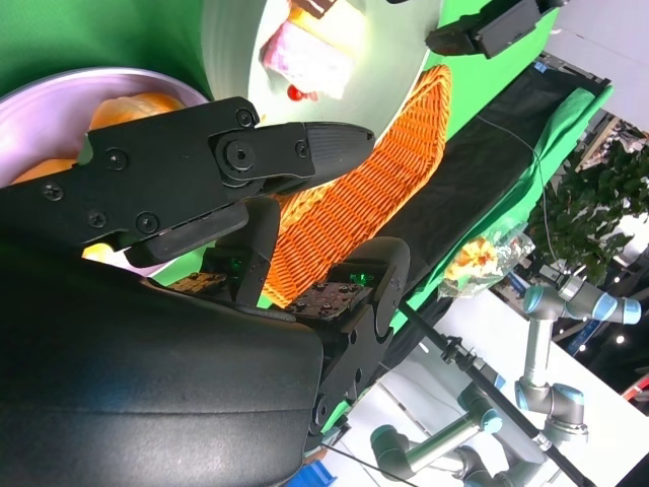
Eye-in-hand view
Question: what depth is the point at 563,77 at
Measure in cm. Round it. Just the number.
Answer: 109

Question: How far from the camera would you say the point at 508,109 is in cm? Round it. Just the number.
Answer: 110

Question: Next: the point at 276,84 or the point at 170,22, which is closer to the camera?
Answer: point at 170,22

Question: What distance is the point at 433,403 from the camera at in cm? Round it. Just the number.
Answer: 165

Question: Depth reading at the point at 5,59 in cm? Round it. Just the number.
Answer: 21

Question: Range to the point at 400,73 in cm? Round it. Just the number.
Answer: 34

